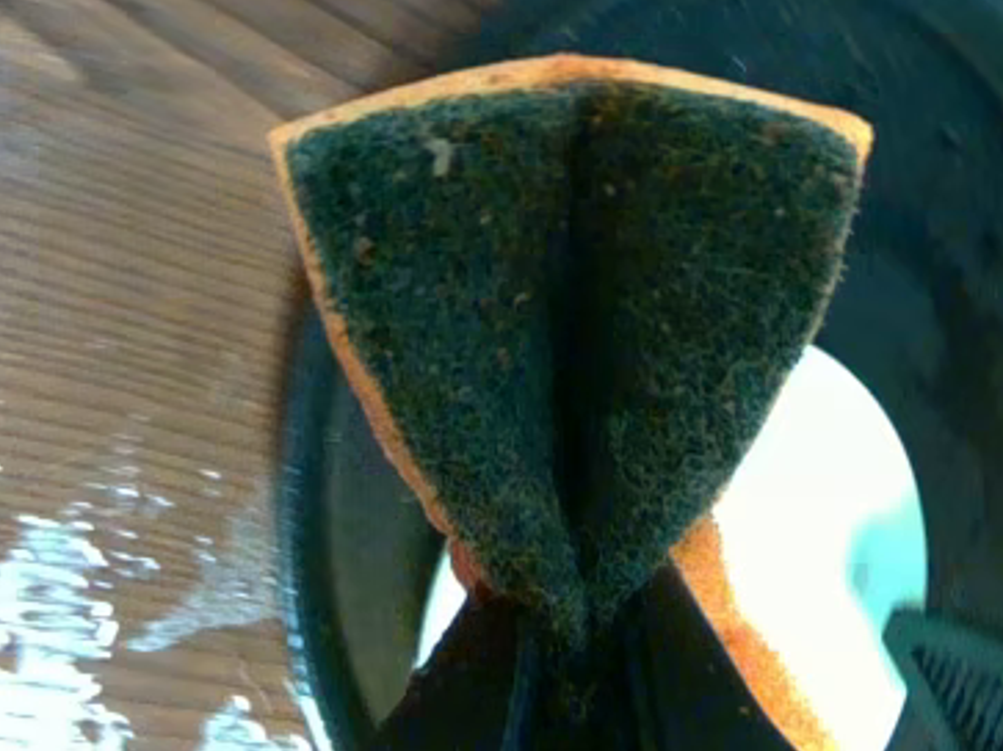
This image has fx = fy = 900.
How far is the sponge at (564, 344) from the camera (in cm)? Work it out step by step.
Real size ≈ 4.2 cm
Edges: (364, 405), (838, 263)
Apparent size = √((838 − 364)² + (405 − 263)²) = 495 px
Depth = focal length × real size / apparent size = 900 × 4.2 / 495 = 7.6 cm
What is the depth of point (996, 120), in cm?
35.6
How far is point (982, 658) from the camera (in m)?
0.280
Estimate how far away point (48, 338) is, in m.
0.211
